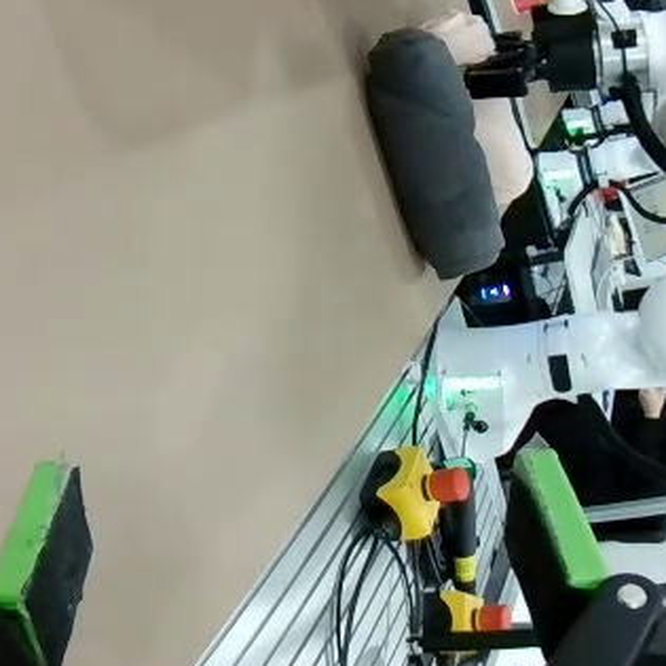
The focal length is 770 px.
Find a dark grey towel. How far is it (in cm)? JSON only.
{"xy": [421, 113], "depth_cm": 60.2}
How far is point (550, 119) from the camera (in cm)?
235.4
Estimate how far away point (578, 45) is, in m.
0.706
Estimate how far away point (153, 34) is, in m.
0.386
